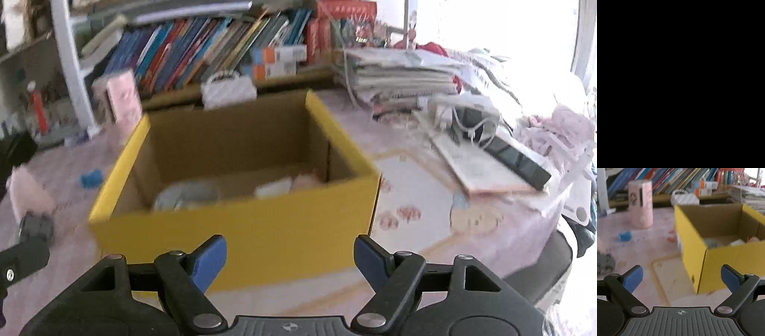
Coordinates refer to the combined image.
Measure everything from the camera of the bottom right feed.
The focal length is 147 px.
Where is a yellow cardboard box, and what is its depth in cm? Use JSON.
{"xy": [723, 259], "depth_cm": 24.1}
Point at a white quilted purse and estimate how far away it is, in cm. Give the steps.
Location: (684, 198)
Endpoints: (670, 198), (696, 196)
Span in the image = sqrt((696 - 670)^2 + (198 - 196)^2) = 26 px
Actual span: about 12.7 cm
Distance from the camera = focal length * actual span / span in the image = 147 * 12.7 / 26 = 71.8 cm
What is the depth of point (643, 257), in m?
0.370
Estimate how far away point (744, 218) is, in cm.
45.4
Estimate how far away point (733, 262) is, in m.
0.253
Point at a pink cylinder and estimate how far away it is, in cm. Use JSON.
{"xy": [640, 204], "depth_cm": 45.6}
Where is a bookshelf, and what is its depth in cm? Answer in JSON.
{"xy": [673, 175], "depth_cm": 73.1}
